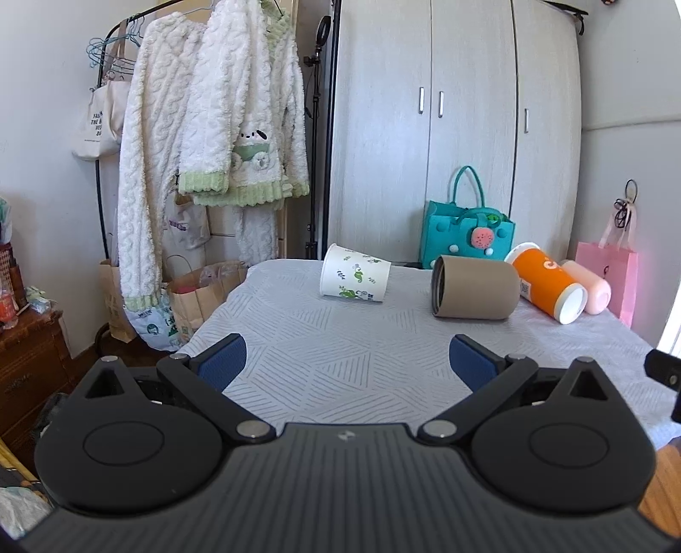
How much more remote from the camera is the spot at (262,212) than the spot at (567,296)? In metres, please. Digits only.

0.748

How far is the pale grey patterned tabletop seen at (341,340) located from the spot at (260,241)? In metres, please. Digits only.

0.871

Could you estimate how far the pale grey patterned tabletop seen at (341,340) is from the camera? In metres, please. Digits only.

0.316

